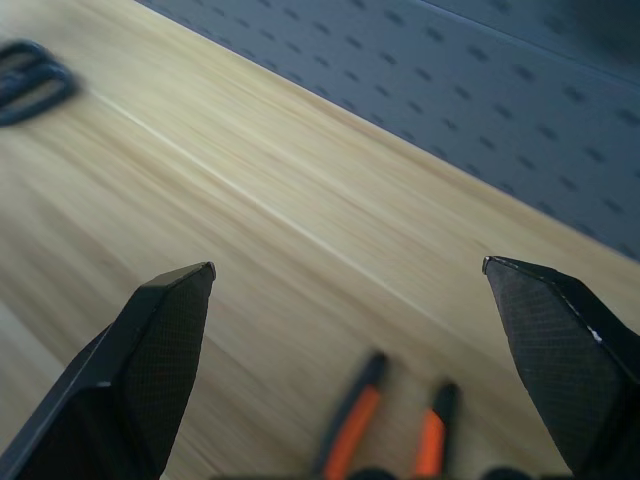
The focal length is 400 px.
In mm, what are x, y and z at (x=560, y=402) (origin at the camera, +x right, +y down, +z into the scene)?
(46, 31, 74)

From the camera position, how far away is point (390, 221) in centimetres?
25.9

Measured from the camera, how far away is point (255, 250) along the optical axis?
0.246m

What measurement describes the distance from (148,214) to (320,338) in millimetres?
134

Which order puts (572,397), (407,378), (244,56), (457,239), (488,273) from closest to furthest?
1. (572,397)
2. (488,273)
3. (407,378)
4. (457,239)
5. (244,56)

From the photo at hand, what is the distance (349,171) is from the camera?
0.276m

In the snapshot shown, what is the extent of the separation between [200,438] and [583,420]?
0.181 m

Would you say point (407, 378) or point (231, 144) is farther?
point (231, 144)

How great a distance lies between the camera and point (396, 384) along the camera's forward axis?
206 millimetres

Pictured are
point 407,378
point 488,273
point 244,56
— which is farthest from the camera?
point 244,56

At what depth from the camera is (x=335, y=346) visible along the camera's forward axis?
0.219 m

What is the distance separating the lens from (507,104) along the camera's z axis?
0.218 meters

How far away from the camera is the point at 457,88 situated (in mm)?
231

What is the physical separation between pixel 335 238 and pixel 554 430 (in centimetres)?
18.3

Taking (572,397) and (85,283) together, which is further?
(85,283)

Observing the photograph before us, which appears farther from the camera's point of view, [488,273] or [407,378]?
[407,378]

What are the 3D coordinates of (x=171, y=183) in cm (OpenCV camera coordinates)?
(-9.7, -3.8, 26.7)

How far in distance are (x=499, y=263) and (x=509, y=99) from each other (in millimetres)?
153

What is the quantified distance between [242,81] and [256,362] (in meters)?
0.218

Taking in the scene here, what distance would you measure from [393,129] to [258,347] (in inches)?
7.04

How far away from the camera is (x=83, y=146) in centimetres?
27.7

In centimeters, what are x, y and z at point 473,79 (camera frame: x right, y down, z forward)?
(8.9, -9.0, 22.0)

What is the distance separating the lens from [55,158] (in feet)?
0.887
